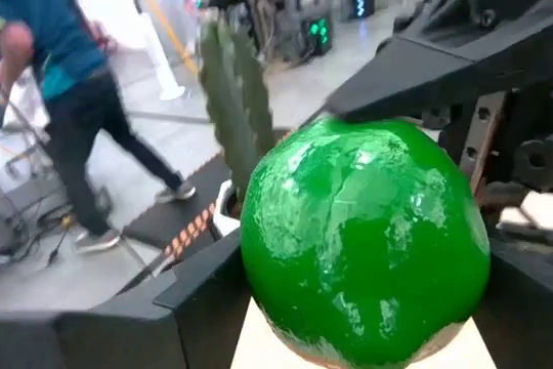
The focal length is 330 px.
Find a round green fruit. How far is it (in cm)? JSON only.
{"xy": [366, 246], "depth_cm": 7.0}
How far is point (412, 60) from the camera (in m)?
0.088
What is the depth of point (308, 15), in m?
4.264
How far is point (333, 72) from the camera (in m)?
3.871
